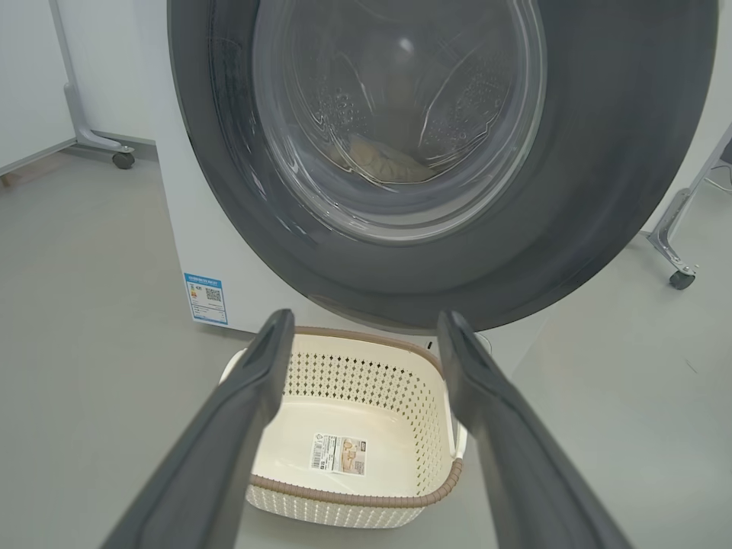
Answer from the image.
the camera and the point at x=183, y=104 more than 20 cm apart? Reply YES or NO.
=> YES
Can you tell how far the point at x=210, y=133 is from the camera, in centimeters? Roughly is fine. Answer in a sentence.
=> From the lens, the point at x=210, y=133 is about 43 cm away.
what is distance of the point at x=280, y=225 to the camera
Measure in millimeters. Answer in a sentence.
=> The point at x=280, y=225 has a depth from the camera of 489 mm.
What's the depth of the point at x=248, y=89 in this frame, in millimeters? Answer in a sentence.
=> The point at x=248, y=89 has a depth from the camera of 431 mm.
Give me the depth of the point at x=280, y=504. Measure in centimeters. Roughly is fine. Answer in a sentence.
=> In camera coordinates, the point at x=280, y=504 has a depth of 41 cm.
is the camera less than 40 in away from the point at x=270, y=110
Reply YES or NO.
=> YES
